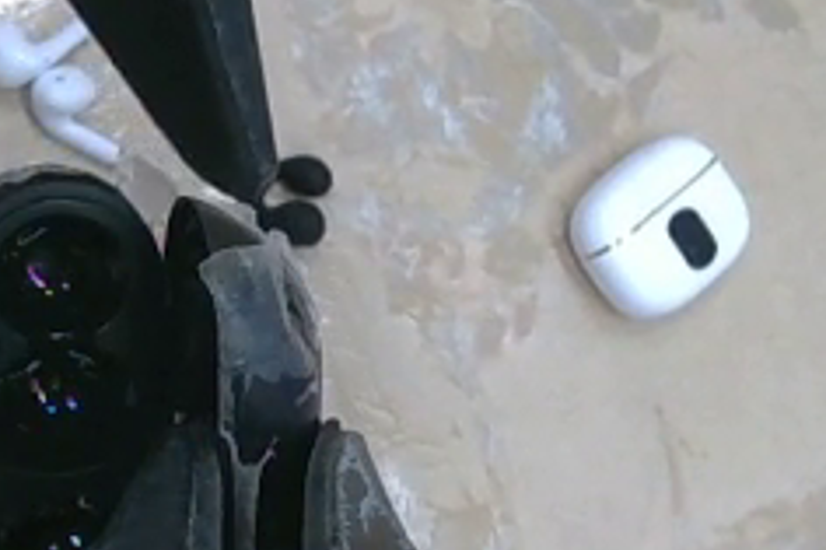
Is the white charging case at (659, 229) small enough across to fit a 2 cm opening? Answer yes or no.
no
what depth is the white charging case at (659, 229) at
400 mm
